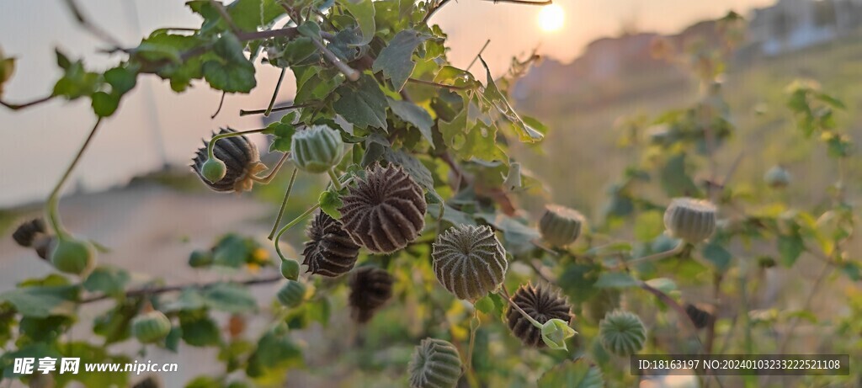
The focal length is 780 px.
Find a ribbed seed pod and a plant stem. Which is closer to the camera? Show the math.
Ribbed seed pod: at (385, 210), depth ~ 20.3 cm
Plant stem: at (60, 186), depth ~ 17.6 cm
Comparison: 17.6 < 20.3
Closer: plant stem
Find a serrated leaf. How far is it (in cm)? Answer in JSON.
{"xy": [399, 57], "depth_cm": 21.2}
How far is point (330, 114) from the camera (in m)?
0.22
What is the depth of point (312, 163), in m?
0.19
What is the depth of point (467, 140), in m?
0.25
